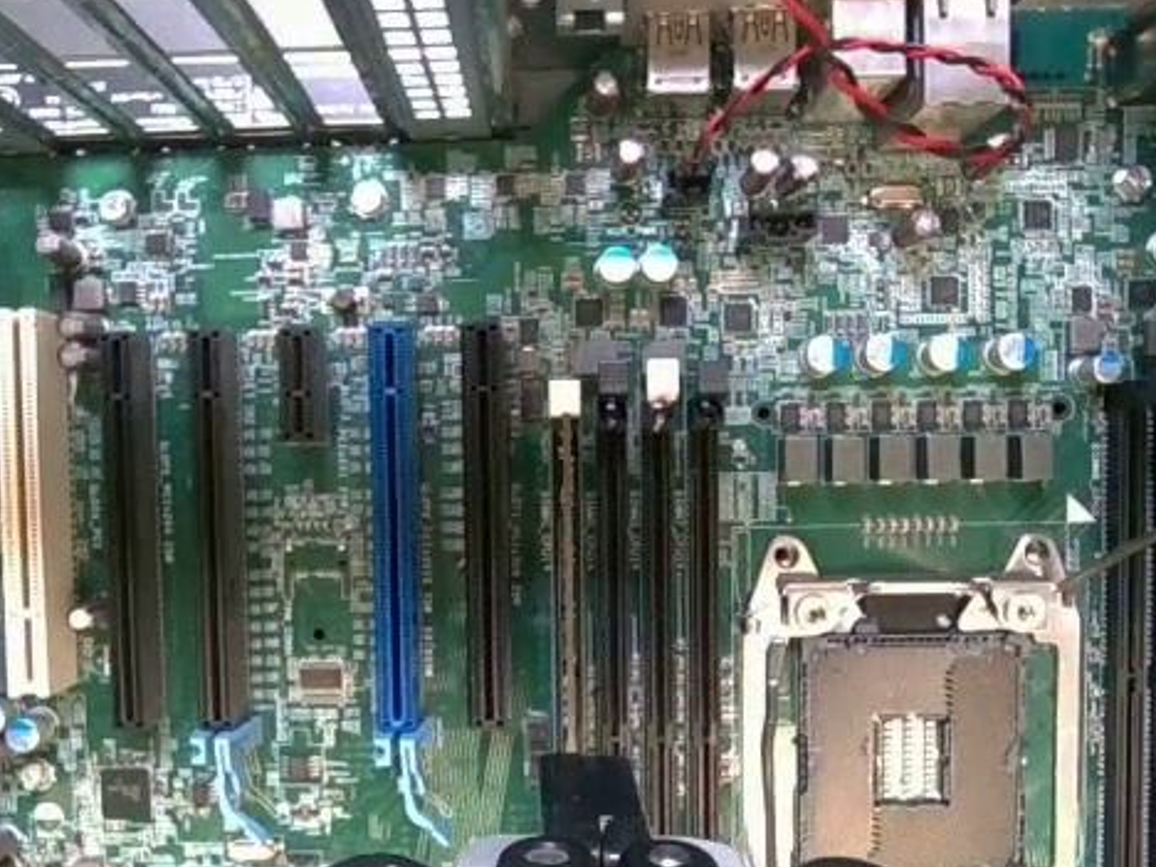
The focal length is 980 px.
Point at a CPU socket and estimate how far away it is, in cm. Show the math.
Pixel: (907, 724)
Edge pixels: (744, 727), (1080, 727)
Span in the image = 1080 − 744 = 336 px
Physical span ≈ 7.6 cm
Depth = focal length × physical span ÷ span in the image = 980 × 7.6 ÷ 336 = 22.2 cm
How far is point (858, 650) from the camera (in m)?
0.219
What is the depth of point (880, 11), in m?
0.188
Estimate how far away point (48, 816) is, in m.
0.230
